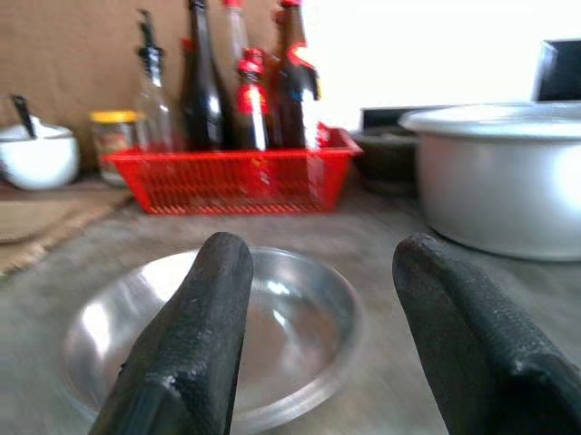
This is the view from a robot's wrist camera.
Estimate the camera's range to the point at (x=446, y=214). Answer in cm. 35.1 centimetres
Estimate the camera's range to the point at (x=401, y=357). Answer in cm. 21.3 centimetres
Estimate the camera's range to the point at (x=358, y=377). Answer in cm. 20.1 centimetres
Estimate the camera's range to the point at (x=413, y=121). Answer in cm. 34.6 centimetres
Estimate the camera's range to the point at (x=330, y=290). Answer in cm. 24.1 centimetres
